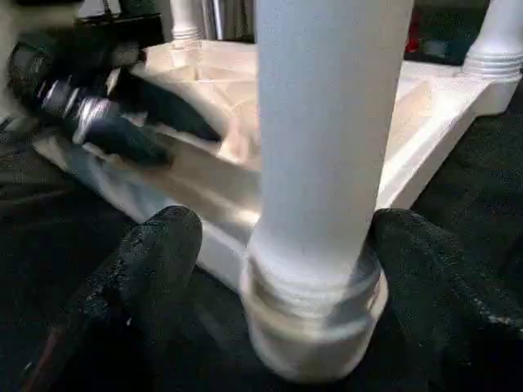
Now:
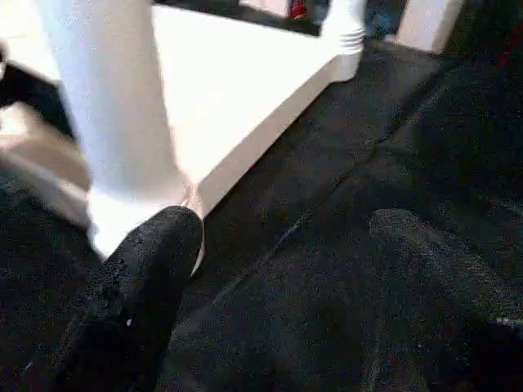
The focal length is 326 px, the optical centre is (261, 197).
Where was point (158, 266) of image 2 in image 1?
on the gripper
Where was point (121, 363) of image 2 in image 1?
on the gripper
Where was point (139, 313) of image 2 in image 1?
on the gripper
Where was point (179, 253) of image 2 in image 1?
on the gripper
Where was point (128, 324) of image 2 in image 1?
on the gripper
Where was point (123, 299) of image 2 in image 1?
on the gripper
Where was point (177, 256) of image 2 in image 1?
on the gripper
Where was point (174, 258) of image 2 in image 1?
on the gripper
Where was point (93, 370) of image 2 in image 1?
on the gripper
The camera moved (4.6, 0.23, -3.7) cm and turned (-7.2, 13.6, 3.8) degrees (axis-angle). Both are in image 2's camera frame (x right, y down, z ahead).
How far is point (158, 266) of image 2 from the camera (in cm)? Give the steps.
Same point in image 1: it moves with the camera, so can't triangulate
Depth by eye ≈ 7.6 cm
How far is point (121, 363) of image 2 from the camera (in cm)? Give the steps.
Same point in image 1: it moves with the camera, so can't triangulate
Depth by eye ≈ 6.5 cm
